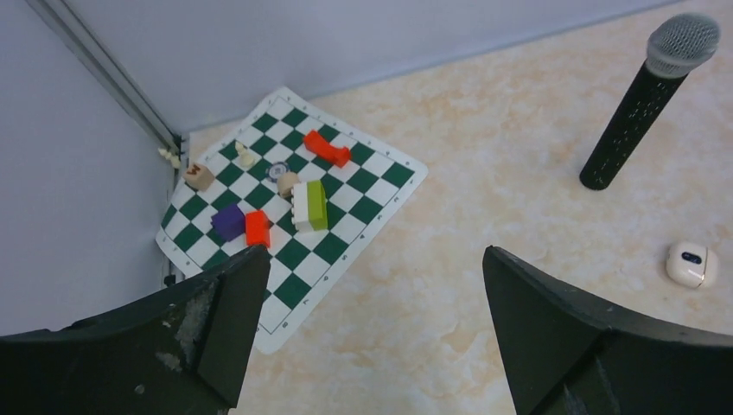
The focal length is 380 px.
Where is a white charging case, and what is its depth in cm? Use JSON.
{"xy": [693, 264], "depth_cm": 41.2}
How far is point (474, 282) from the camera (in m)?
0.456
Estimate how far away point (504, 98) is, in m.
0.614
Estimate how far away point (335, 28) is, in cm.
61.0
